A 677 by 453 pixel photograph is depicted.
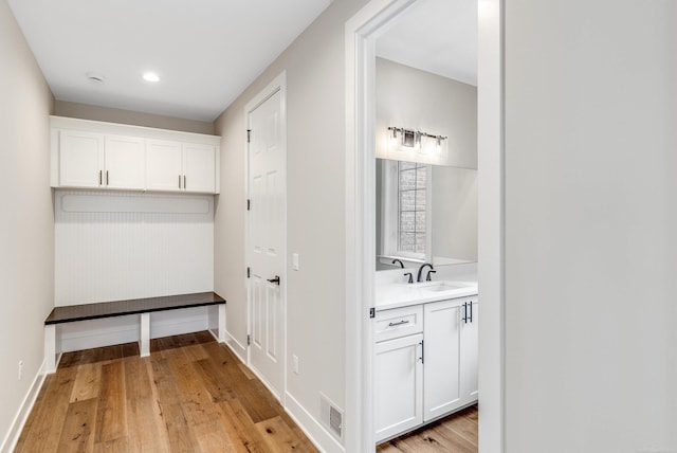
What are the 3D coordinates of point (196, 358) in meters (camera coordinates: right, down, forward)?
(-1.40, 1.30, 3.49)

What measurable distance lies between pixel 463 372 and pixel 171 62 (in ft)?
10.3

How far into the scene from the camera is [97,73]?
9.71ft

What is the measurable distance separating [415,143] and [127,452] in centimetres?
285

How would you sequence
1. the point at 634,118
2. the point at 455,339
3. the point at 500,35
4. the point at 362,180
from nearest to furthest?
the point at 634,118 < the point at 500,35 < the point at 362,180 < the point at 455,339

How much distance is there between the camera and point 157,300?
12.9 ft

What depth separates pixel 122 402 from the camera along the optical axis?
2633 millimetres

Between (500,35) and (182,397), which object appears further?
(182,397)

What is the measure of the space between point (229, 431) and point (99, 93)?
326 cm

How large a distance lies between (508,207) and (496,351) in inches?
17.8

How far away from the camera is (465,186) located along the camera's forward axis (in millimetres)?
3199

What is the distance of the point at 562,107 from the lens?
97 cm

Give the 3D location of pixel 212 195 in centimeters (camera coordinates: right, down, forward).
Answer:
(-156, -39, 438)

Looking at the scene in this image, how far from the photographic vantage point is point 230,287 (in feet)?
12.4

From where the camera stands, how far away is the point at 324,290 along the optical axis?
6.79ft

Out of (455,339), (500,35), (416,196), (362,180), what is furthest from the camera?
(416,196)

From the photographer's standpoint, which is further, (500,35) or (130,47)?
(130,47)

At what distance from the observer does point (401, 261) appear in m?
2.85

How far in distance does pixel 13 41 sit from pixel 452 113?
3.12 m

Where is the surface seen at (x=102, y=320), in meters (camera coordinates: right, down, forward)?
(-2.56, 1.01, 3.84)

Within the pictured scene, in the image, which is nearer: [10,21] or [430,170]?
[10,21]

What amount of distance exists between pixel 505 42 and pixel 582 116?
0.35 m

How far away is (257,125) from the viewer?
306cm
